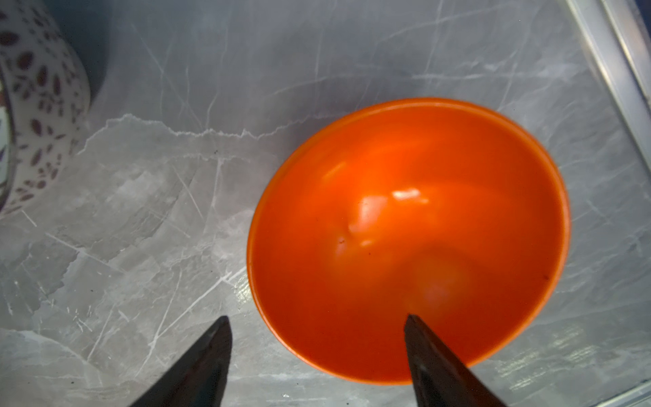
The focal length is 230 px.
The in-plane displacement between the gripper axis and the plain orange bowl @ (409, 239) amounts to 5 cm right and 1 cm up.
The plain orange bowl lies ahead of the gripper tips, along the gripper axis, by 4 cm.
